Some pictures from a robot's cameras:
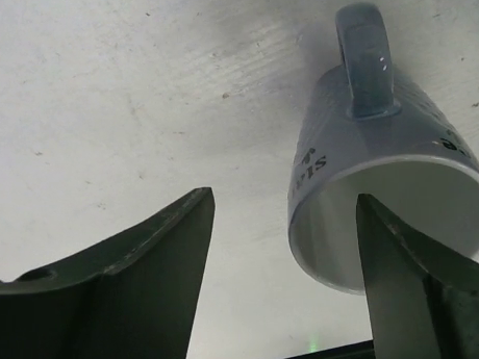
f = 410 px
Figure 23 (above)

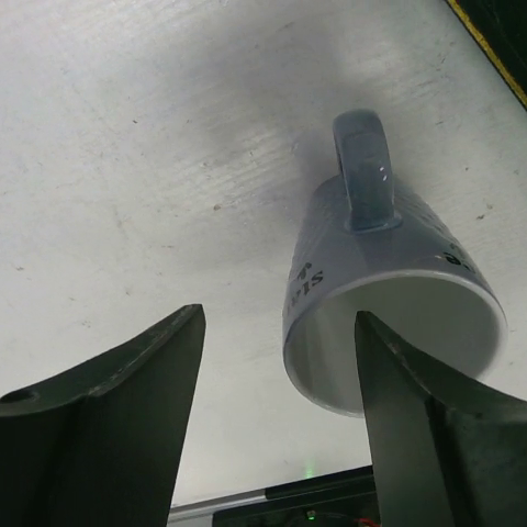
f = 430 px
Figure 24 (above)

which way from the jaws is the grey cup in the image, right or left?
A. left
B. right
B
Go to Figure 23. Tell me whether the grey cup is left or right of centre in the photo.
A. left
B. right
B
